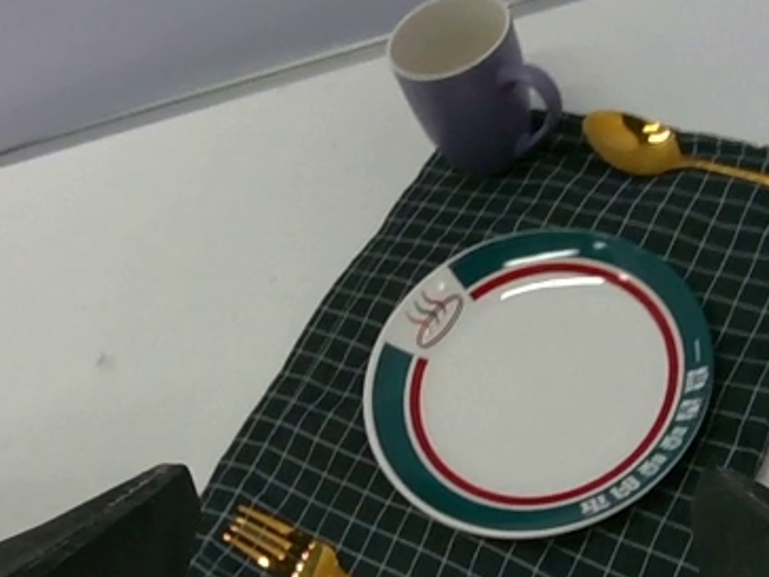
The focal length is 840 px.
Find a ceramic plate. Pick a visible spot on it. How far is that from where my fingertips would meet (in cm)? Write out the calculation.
Where the fingertips would meet: at (438, 483), depth: about 14.9 cm
Ceramic plate: at (541, 381), depth: about 48.1 cm
Forward = object depth - fingertip depth = 48.1 - 14.9 = 33.2 cm
Right of the fingertips: about 6.0 cm
Down from the fingertips: about -1.2 cm
Straight-line distance = sqrt(forward^2 + right^2 + down^2) = sqrt(33.2^2 + 6.0^2 + (-1.2)^2) = 33.8 cm
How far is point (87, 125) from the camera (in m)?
0.80
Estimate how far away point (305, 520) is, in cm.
48.9
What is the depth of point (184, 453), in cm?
54.3
